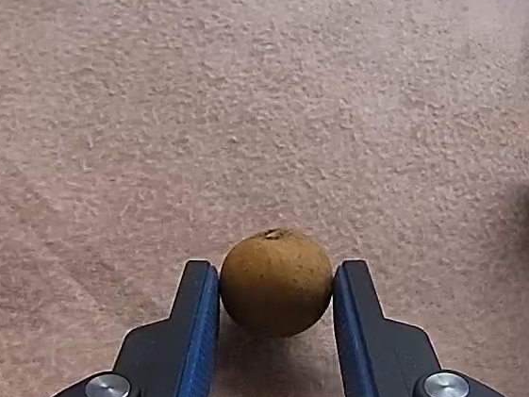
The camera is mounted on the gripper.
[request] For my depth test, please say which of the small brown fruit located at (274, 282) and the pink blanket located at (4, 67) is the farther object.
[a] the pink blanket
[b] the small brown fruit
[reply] [a] the pink blanket
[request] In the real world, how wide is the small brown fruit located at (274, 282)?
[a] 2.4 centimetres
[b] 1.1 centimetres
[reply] [a] 2.4 centimetres
